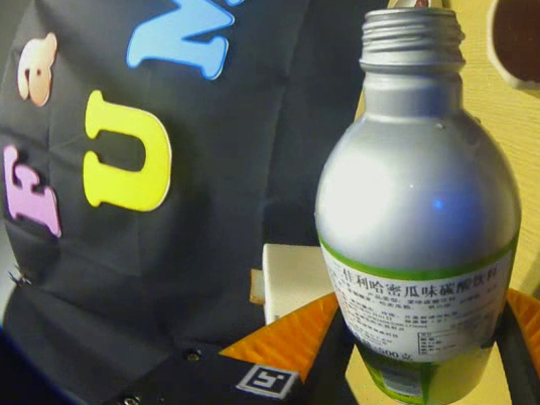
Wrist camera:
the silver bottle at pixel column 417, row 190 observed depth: 70 millimeters
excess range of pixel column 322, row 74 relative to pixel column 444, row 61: 605 millimeters
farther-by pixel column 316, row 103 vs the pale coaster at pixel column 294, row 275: 211 millimeters
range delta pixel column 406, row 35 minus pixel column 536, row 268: -93 millimeters
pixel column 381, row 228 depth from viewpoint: 75 millimeters
